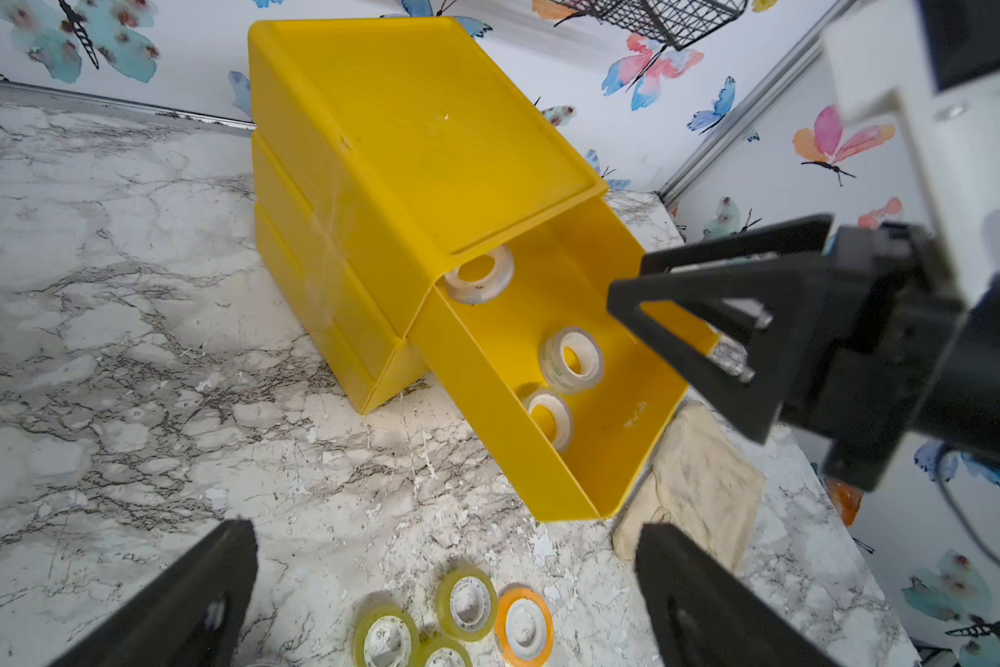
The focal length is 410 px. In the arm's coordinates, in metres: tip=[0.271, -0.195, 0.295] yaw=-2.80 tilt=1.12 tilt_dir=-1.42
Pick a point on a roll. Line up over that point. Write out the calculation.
Roll: pixel (466, 595)
Going straight down, the gripper lands at: (309, 597)
Error right in the picture ~ 0.131 m
Error up in the picture ~ 0.003 m
Picture right, in the arm's axes = (cos(yaw), sin(yaw)) = (cos(-2.80), sin(-2.80)) = (-0.942, -0.335)
Picture up, in the arm's axes = (-sin(yaw), cos(yaw)) = (0.335, -0.942)
Move = error right * picture right + error up * picture up = 0.131 * (-0.942, -0.335) + 0.003 * (0.335, -0.942) = (-0.122, -0.047) m
Target = tip + move = (0.271, -0.195) + (-0.122, -0.047) = (0.149, -0.242) m
Length of the move = sqrt((-0.122)**2 + (-0.047)**2) = 0.131 m
Already lined up (within 0.02 m)? 0.131 >= 0.02, so no
